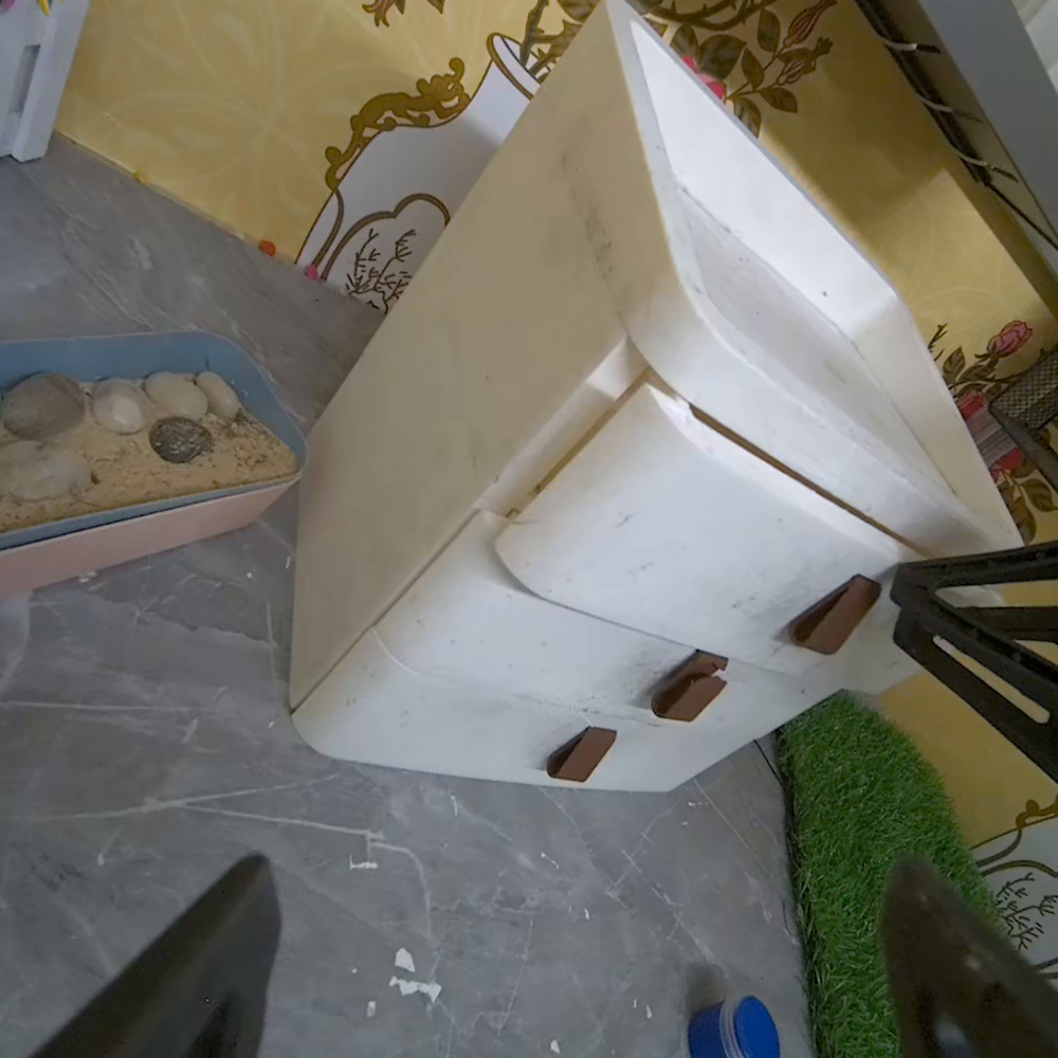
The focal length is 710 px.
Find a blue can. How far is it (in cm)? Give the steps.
Location: (736, 1046)
Opposite edges: (691, 1055), (778, 1031)
Apparent span = sqrt((778 - 691)**2 + (1055 - 1031)**2) = 90 px
Actual span ~ 4.5 cm
Depth = focal length * actual span / apparent span = 710 * 4.5 / 90 = 35.5 cm
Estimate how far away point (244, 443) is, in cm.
35.5
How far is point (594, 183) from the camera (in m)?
0.25
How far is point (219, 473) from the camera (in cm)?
33.1
